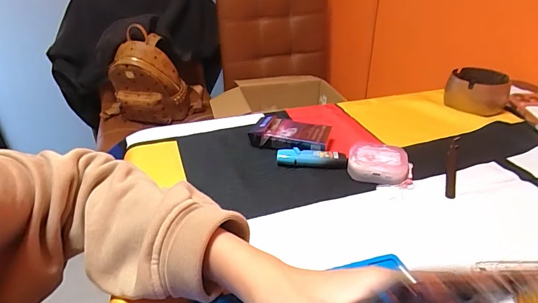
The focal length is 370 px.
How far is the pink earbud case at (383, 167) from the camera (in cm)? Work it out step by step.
Opposite edges: (347, 161), (411, 169)
Actual size across the view ≈ 7.4 cm
Apparent size = √((411 − 347)² + (169 − 161)²) = 64 px
Distance from the camera = focal length × actual size ÷ apparent size = 370 × 7.4 ÷ 64 = 42.8 cm
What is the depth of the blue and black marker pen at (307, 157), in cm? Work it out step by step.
Opposite edges: (276, 156), (347, 160)
Actual size across the view ≈ 8.7 cm
Apparent size = √((347 − 276)² + (160 − 156)²) = 71 px
Distance from the camera = focal length × actual size ÷ apparent size = 370 × 8.7 ÷ 71 = 45.3 cm
